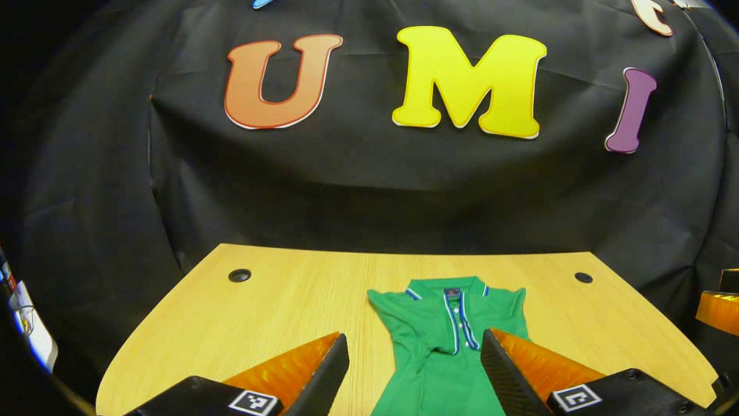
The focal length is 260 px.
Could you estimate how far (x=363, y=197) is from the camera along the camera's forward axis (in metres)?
0.533

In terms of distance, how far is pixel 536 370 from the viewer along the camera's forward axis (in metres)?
0.065

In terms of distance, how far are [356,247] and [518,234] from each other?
0.395m

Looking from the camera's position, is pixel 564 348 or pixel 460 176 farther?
pixel 460 176

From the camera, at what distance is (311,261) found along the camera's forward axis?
1.702 ft

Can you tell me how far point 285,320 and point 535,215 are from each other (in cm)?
57.9

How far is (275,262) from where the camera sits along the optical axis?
50.8cm

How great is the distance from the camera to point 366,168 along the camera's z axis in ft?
1.650

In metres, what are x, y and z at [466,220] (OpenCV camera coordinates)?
(0.217, 0.032, 0.529)

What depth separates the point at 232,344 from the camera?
28.2cm

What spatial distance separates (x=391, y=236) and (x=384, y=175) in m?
0.162

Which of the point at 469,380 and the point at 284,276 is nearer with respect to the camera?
the point at 469,380

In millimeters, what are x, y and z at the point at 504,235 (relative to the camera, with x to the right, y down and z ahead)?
(318, 74, 529)

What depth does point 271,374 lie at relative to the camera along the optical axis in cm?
7.8

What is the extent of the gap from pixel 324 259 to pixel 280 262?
0.099m

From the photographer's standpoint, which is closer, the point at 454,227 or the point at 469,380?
the point at 469,380

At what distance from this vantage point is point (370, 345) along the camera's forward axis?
30.1 centimetres
